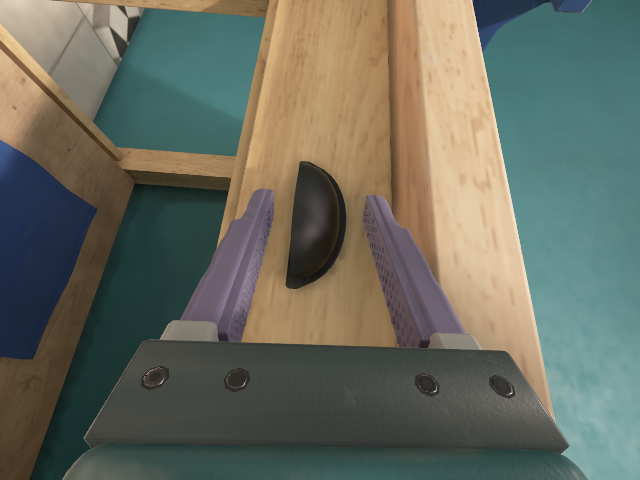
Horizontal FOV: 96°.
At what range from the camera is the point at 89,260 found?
2.187 feet

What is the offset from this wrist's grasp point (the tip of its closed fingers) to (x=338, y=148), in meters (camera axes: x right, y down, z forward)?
(0.016, -0.057, 0.074)

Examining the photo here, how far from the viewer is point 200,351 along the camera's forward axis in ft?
0.20

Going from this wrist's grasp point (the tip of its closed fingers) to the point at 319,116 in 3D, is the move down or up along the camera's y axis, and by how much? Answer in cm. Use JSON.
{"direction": "up", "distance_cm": 8.9}

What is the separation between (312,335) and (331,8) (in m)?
0.33

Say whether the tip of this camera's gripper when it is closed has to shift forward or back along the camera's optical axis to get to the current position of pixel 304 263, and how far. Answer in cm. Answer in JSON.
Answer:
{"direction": "forward", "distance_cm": 2.1}

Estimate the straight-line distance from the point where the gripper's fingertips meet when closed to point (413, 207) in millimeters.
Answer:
63

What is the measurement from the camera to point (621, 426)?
674mm

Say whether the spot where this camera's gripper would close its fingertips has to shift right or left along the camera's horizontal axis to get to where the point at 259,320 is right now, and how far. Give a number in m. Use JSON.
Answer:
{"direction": "left", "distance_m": 0.039}

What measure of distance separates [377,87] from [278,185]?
13.8 cm

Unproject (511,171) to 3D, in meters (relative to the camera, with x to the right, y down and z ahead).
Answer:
(0.617, -0.221, 0.929)

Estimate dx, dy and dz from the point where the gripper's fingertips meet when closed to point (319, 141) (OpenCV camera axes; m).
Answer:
(0.000, -0.063, 0.076)

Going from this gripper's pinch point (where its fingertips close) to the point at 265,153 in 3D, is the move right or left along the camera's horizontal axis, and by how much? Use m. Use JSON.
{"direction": "left", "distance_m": 0.044}

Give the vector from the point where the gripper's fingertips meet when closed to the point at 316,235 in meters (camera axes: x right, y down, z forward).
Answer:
(-0.002, 0.017, 0.022)

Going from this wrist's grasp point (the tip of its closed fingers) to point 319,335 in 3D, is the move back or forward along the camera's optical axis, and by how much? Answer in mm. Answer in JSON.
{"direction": "forward", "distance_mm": 20}

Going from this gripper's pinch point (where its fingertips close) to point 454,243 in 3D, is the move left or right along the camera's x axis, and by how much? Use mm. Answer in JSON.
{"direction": "right", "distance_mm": 71}

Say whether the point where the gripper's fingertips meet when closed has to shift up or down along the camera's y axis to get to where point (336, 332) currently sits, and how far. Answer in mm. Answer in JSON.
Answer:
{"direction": "down", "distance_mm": 80}

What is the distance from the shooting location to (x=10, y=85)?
0.47m

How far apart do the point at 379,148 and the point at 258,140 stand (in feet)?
0.33

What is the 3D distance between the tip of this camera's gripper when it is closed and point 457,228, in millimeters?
77
